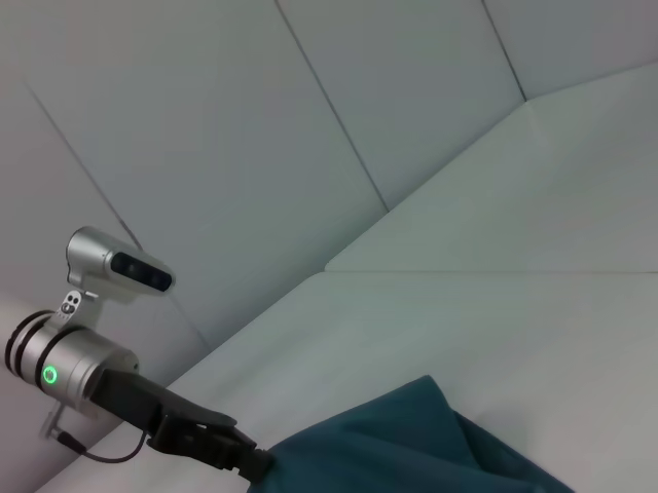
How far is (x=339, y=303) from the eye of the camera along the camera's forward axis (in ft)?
2.69

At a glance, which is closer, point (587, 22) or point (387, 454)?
point (387, 454)

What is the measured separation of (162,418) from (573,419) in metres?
0.30

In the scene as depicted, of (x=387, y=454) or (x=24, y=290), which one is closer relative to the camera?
(x=387, y=454)

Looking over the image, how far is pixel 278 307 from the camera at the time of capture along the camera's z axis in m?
0.94

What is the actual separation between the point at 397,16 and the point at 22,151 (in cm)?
67.4

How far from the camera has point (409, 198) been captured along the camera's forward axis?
1090 mm

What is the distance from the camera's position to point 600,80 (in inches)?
44.60

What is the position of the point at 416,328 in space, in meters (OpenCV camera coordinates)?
(0.085, 0.081, 0.646)

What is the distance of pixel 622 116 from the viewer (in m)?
0.90

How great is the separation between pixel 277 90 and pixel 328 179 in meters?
0.17

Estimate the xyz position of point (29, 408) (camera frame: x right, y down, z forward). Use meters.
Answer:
(-0.402, 0.208, 0.828)

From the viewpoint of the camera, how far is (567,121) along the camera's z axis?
1.02m

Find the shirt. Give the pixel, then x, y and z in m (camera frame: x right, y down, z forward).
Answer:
[432, 443], at (0.070, 0.140, 0.453)

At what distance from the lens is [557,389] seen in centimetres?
44.9

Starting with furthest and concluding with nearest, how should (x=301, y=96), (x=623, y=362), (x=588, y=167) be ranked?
(x=301, y=96), (x=588, y=167), (x=623, y=362)

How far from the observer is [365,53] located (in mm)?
1096
